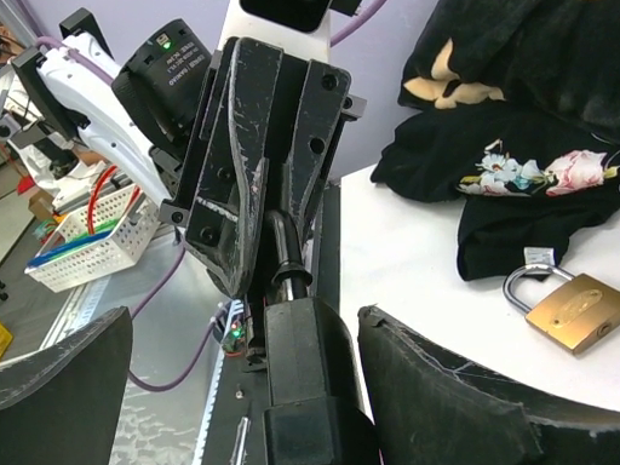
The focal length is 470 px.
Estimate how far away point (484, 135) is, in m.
0.521
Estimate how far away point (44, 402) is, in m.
0.085
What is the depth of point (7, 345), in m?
3.018
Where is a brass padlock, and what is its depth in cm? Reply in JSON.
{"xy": [585, 309], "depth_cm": 39.4}
